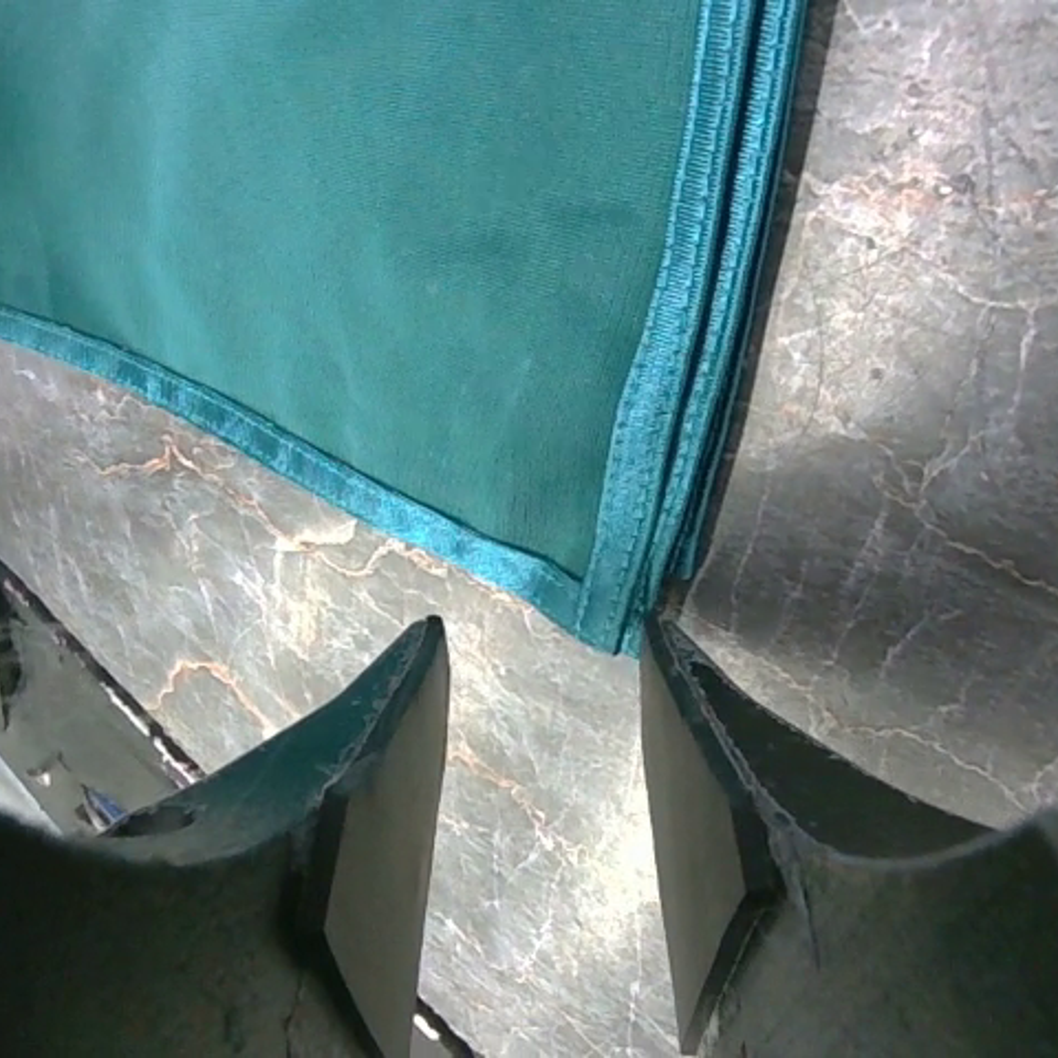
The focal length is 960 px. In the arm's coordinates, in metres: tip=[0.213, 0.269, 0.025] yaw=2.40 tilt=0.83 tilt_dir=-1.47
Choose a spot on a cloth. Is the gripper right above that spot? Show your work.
Cloth: at (373, 221)
Spot straight below the gripper: (589, 612)
Gap right in the picture ~ -0.050 m
Gap up in the picture ~ 0.060 m
Picture right, in the arm's axes = (cos(yaw), sin(yaw)) = (cos(2.40), sin(2.40)) = (-0.737, 0.675)
Picture up, in the arm's axes = (-sin(yaw), cos(yaw)) = (-0.675, -0.737)
Move = gap right * picture right + gap up * picture up = -0.050 * (-0.737, 0.675) + 0.060 * (-0.675, -0.737) = (-0.004, -0.078) m
Goal = tip + move = (0.213, 0.269) + (-0.004, -0.078) = (0.209, 0.191) m
Length of the move = sqrt((-0.004)**2 + (-0.078)**2) = 0.078 m
Lined up (within 0.02 m)? 0.078 >= 0.02, so no
